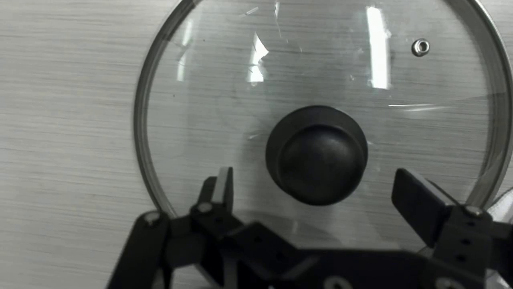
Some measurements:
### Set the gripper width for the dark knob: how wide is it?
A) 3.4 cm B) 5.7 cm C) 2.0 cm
B) 5.7 cm

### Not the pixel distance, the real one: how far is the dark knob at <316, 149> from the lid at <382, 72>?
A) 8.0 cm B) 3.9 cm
A) 8.0 cm

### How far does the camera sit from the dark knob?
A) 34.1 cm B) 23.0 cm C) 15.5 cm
C) 15.5 cm

